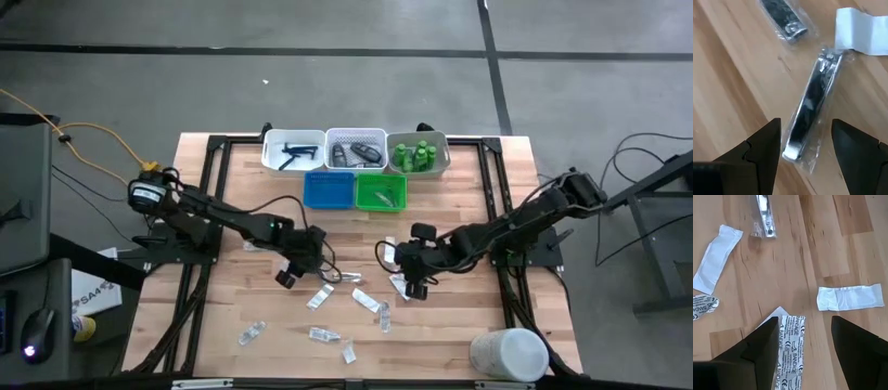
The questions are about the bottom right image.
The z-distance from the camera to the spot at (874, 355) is 6.2 cm.
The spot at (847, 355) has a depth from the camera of 8.3 cm.
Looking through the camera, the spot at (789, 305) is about 20.7 cm away.
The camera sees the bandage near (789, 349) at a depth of 19.7 cm.
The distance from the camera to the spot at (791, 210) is 22.6 cm.
